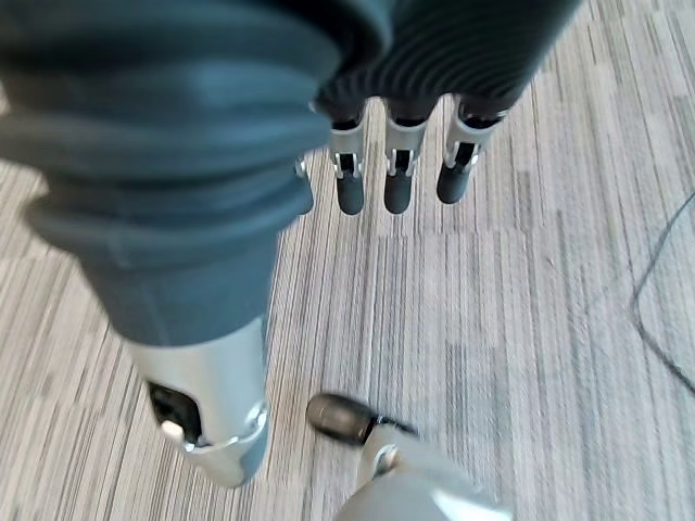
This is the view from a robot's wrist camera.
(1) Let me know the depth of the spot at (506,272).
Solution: 597 mm
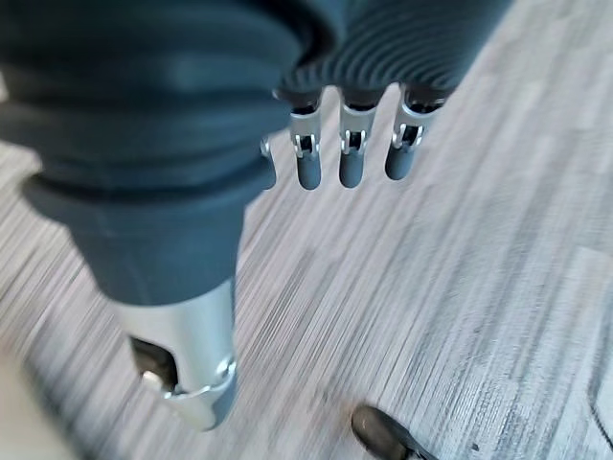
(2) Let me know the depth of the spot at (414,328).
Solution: 593 mm
